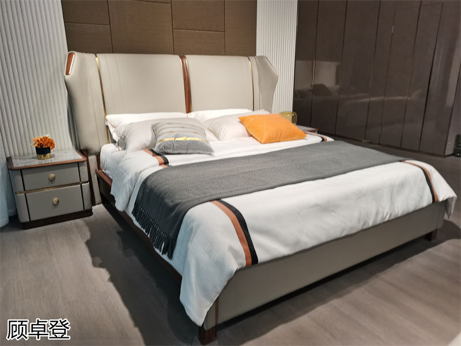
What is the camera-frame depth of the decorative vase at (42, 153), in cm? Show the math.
Edges: (36, 152), (51, 152)
True size across the view: about 12.6 cm
Size in the image = 51 - 36 = 15 px
Focal length: about 350 px
Distance = focal length * true size / size in the image = 350 * 12.6 / 15 = 294.0 cm
